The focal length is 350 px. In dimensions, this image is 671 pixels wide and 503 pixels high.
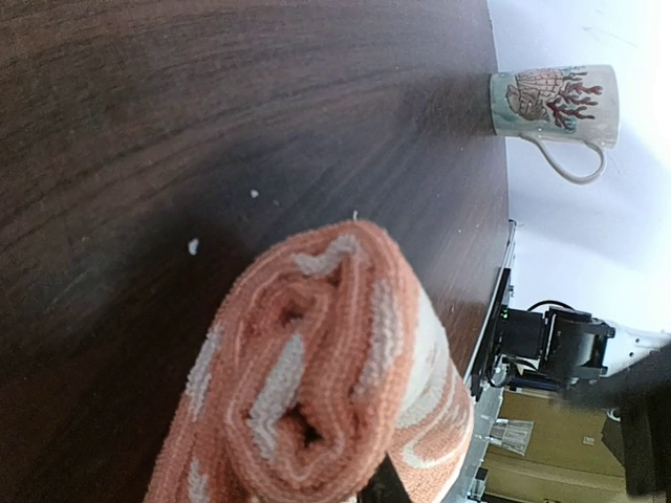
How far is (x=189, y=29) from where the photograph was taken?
0.061 meters

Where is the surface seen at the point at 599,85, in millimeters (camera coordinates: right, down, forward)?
(248, -172, 252)

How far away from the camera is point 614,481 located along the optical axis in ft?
5.611

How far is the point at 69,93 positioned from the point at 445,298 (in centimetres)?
23.1

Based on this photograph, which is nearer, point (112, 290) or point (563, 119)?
point (112, 290)

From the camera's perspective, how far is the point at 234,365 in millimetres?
61

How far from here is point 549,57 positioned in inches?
14.59

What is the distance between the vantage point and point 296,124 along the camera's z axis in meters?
0.094

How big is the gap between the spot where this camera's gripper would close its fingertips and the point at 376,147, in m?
0.107

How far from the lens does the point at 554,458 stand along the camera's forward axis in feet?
6.695

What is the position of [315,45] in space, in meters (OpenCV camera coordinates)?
(-0.009, -0.067, 0.096)

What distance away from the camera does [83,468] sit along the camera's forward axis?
50mm

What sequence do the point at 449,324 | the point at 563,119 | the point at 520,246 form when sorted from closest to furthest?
the point at 449,324 → the point at 563,119 → the point at 520,246

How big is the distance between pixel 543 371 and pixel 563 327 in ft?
0.201

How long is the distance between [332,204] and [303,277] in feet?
0.168

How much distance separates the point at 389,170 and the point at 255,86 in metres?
0.077

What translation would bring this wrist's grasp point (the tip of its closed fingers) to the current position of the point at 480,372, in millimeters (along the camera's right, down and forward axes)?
(158, 76, 284)

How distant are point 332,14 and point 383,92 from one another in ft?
0.138

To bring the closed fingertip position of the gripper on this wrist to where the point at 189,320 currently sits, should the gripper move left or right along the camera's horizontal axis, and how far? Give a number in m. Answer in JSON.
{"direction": "left", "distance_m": 0.036}

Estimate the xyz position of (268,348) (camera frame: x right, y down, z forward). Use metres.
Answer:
(-0.013, 0.015, 0.061)

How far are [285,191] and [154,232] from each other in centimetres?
4.0

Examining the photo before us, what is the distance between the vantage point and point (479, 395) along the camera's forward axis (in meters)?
0.404

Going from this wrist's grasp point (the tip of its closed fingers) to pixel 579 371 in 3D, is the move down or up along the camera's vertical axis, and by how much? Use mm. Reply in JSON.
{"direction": "down", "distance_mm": 74}

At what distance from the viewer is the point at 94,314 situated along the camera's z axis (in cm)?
5.4

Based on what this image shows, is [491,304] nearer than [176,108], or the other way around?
[176,108]

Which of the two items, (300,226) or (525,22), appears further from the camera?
(525,22)

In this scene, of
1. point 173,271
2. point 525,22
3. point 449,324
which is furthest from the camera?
point 525,22
